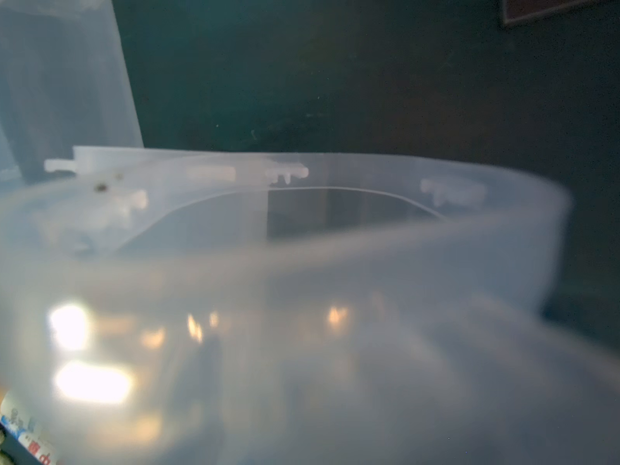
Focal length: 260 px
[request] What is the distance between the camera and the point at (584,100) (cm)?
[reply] 10.6
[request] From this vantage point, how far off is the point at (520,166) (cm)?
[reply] 11.6
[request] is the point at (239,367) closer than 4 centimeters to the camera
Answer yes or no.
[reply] no
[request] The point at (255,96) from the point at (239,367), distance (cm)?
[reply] 12.7
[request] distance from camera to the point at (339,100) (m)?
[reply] 0.131
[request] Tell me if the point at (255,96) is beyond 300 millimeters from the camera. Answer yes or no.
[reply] no
